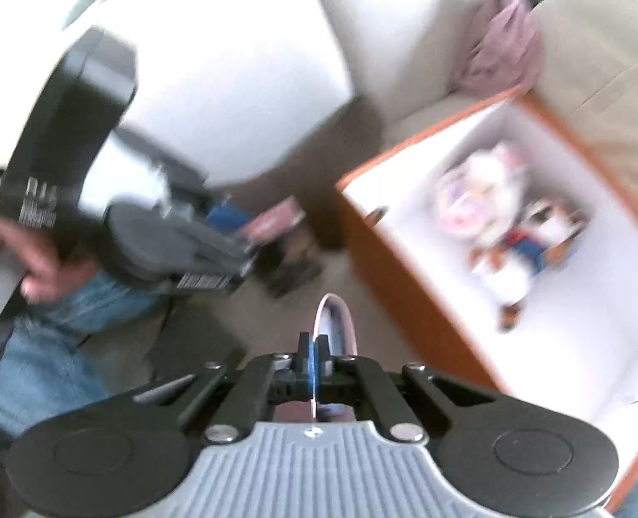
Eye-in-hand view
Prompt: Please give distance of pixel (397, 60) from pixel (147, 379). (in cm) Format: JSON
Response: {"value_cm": 48.3}

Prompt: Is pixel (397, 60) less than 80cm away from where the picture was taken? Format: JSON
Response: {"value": true}

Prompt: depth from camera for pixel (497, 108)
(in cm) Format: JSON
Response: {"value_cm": 21.7}

